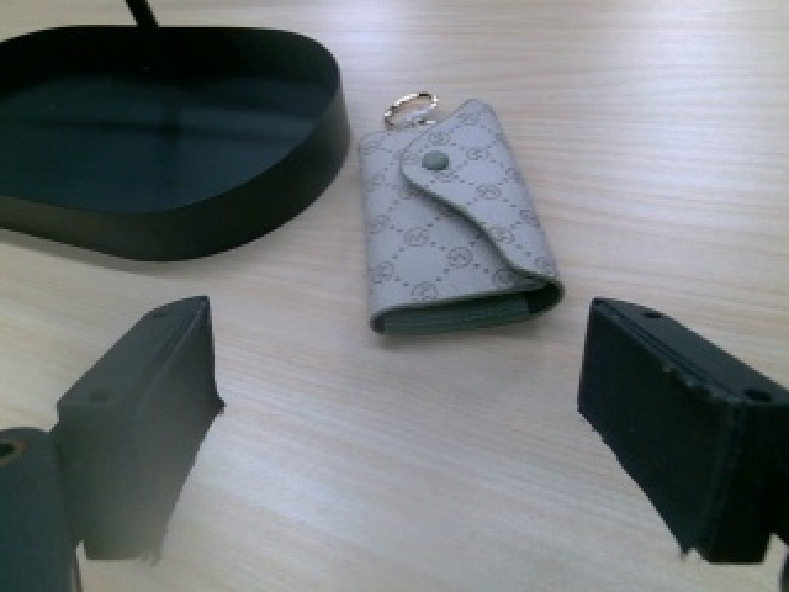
> Estimate the distance from the camera to the grey patterned key pouch near (459, 257). Tell me briefly.
Looks like 0.184m.
> Estimate the distance from the camera to the dark tray near (134, 141). Answer in a sentence.
The dark tray near (134, 141) sits about 0.306m away.
> How broad is the grey patterned key pouch near (459, 257)? Tell me briefly.
0.060m, roughly.
